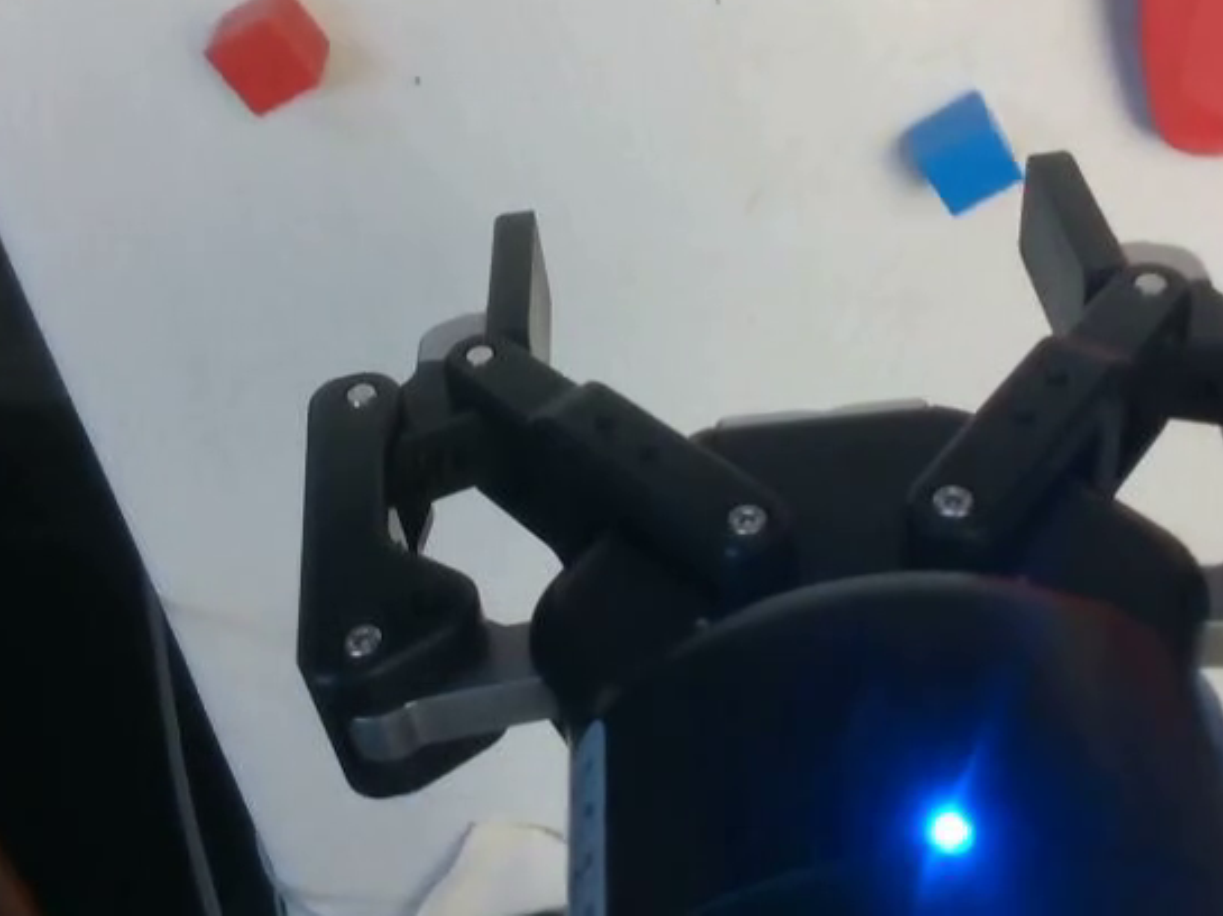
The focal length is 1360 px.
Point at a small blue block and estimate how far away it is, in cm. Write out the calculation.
Location: (957, 147)
Edges: (937, 112), (984, 196)
Apparent size = sqrt((984 - 937)^2 + (196 - 112)^2) = 96 px
True size: about 3.7 cm
Distance = focal length * true size / apparent size = 1360 * 3.7 / 96 = 52.4 cm
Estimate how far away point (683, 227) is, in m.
0.549
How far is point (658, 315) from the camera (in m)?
0.578
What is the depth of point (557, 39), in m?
0.499
